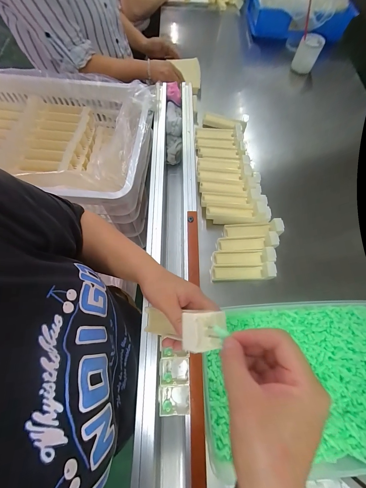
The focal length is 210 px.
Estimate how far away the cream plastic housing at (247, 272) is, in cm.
50.2
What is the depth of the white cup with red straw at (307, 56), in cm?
81.9
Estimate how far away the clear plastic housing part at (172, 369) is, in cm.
32.3
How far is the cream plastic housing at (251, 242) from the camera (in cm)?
53.0
